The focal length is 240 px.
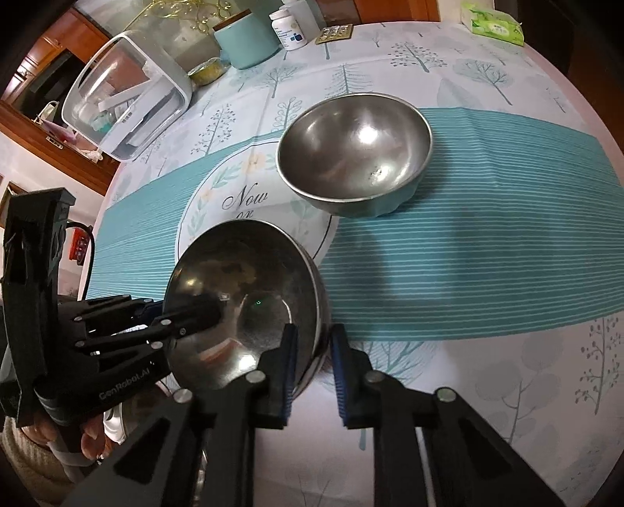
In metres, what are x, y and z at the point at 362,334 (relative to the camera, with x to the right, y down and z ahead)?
(0.034, 0.046, 0.160)

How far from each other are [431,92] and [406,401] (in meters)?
0.30

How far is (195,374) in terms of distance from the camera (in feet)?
0.46

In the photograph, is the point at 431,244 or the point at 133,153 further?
the point at 133,153

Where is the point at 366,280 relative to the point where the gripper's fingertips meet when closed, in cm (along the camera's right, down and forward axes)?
(3.7, -2.8, 4.0)

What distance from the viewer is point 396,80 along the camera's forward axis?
0.22 metres

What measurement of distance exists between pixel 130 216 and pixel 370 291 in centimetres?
43.1

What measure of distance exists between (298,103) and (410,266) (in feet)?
0.82

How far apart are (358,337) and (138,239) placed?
0.35 metres

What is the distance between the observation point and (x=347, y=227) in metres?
0.19

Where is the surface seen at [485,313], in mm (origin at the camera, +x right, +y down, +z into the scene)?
(120, 31, 132)

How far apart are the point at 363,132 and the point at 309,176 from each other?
0.185 feet

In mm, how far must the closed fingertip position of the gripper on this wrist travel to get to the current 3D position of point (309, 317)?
19

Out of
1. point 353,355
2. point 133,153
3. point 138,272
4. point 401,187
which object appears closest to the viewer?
point 353,355

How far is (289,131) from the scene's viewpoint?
6.45 inches

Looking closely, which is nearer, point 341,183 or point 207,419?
point 207,419

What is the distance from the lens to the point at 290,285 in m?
0.16

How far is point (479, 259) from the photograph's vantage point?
0.14 meters

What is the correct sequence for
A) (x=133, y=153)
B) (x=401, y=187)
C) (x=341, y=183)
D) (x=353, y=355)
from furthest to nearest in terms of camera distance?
1. (x=133, y=153)
2. (x=341, y=183)
3. (x=401, y=187)
4. (x=353, y=355)

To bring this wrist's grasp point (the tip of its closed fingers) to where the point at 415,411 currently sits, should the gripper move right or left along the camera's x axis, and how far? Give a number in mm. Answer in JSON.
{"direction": "right", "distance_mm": 32}

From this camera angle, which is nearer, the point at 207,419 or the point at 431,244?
the point at 207,419

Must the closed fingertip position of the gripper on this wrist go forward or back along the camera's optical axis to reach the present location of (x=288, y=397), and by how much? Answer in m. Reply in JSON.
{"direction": "back", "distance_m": 0.057}

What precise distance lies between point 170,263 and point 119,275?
15.9 centimetres

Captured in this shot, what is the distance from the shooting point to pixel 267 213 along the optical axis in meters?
0.22

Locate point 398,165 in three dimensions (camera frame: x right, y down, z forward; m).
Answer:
(0.059, -0.072, 0.147)

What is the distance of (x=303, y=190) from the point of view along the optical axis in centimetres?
14.9

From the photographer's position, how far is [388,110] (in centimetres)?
14.1
